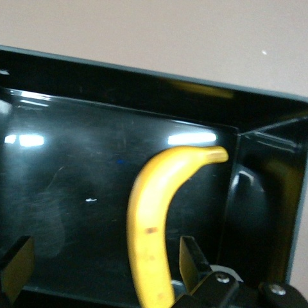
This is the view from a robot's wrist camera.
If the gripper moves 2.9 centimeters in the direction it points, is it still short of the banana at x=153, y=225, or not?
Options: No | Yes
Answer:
Yes
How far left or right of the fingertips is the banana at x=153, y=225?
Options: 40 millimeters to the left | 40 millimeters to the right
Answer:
40 millimeters to the right
